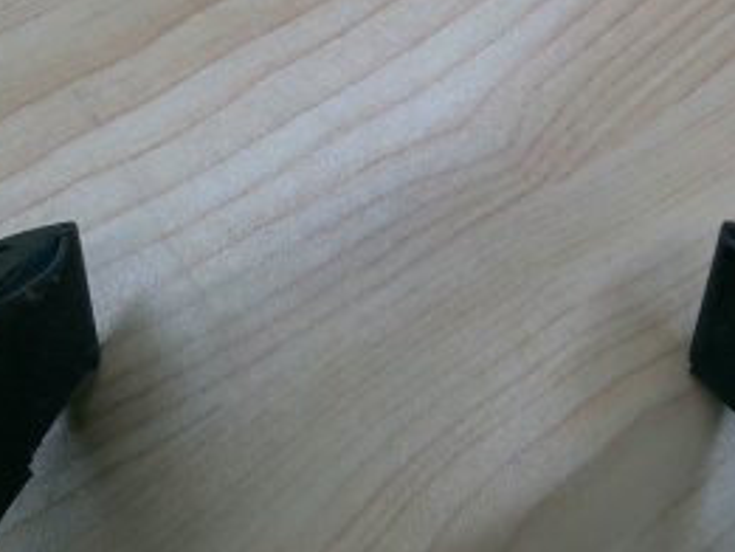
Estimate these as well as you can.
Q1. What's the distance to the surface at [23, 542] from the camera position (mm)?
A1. Approx. 83 millimeters.

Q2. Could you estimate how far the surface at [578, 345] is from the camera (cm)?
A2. Approx. 9.7 centimeters.

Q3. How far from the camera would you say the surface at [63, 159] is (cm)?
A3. Approx. 10.5 centimeters.

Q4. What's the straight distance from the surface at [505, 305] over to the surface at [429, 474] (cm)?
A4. Approx. 2.9 centimeters.

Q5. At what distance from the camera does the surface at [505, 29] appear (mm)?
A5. Approx. 120 millimeters.

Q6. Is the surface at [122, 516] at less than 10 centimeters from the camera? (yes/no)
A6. Yes.

